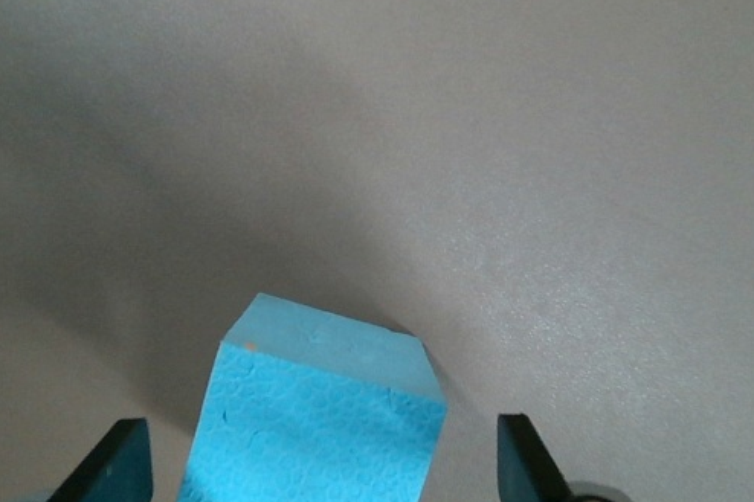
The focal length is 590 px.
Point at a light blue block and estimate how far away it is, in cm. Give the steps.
Location: (324, 411)
Endpoints: (198, 424), (422, 487)
Size in pixels = √((422 − 198)² + (487 − 424)²) = 233 px
True size ≈ 5.8 cm
Distance = focal length × true size ÷ size in pixels = 590 × 5.8 ÷ 233 = 14.7 cm
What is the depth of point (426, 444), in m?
0.147
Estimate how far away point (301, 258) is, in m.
0.204
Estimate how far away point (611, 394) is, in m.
0.208
